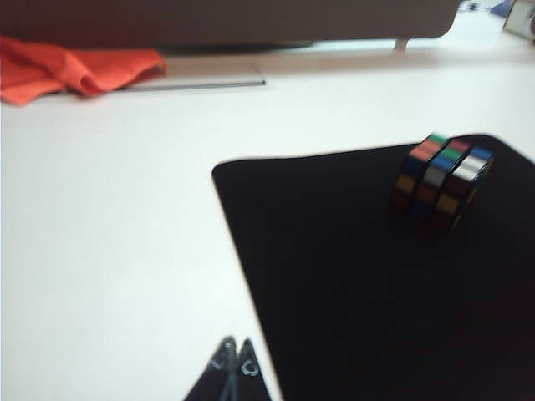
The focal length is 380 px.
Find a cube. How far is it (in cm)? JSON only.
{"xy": [445, 170], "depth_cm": 30.6}
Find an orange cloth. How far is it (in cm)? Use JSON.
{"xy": [36, 68], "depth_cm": 53.3}
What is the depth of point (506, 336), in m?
0.253
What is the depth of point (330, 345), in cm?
24.0
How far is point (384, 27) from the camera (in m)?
0.709
